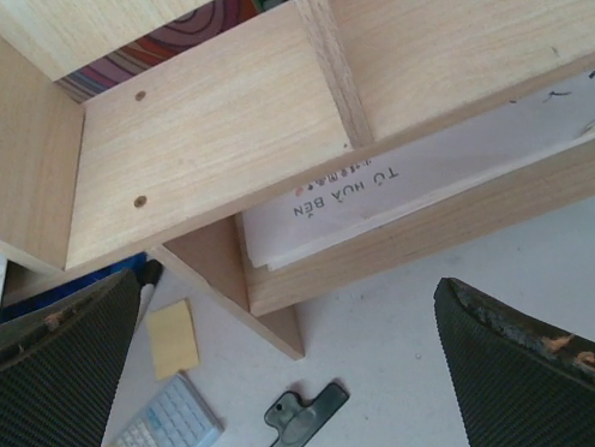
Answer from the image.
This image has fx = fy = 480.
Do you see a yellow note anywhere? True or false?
True
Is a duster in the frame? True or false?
False
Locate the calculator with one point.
(155, 441)
